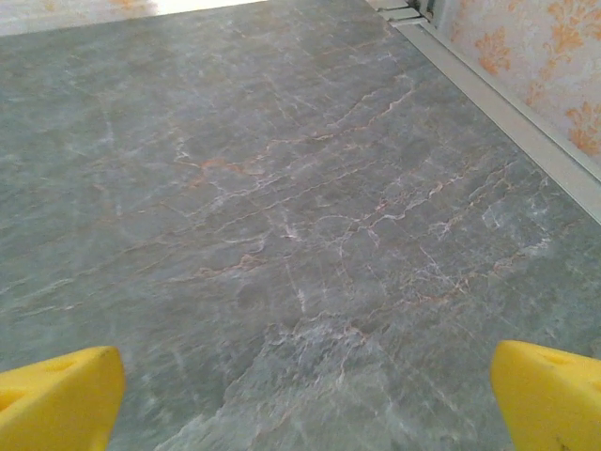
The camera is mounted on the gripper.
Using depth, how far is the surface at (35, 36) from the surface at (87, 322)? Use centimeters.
approx 35.2 centimeters
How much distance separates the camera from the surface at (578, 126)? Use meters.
Close to 0.310 meters.
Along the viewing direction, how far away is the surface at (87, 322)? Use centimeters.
Roughly 17.6 centimeters.
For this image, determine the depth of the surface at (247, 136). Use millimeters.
Close to 263 millimeters.
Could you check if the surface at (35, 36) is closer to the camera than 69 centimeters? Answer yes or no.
Yes.
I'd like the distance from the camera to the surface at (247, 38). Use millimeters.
361 millimeters, roughly.
